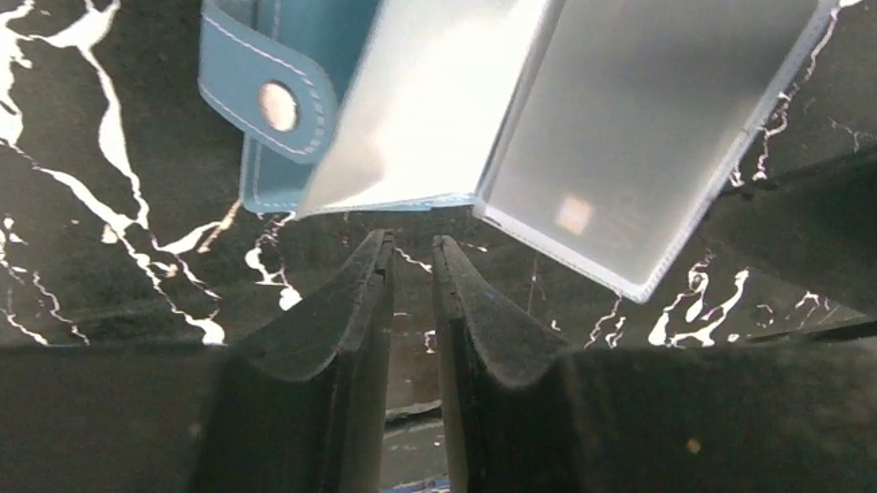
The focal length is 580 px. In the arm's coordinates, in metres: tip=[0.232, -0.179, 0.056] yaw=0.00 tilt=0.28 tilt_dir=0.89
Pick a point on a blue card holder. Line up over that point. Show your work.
Blue card holder: pixel (328, 3)
Spot straight below the gripper: (388, 156)
Error right in the picture ≈ -0.015 m
Error up in the picture ≈ 0.055 m
Picture right, in the arm's axes = (cos(yaw), sin(yaw)) = (cos(0.00), sin(0.00)) = (1.000, 0.000)
Picture up, in the arm's axes = (-sin(yaw), cos(yaw)) = (0.000, 1.000)
Move = error right · picture right + error up · picture up = -0.015 · (1.000, 0.000) + 0.055 · (0.000, 1.000) = (-0.015, 0.055) m
Target = tip + move = (0.232, -0.179) + (-0.015, 0.055) = (0.217, -0.124) m
Distance to move = √((-0.015)² + 0.055²) = 0.057 m
Already lined up (within 0.02 m)? 0.057 ≥ 0.02, so no
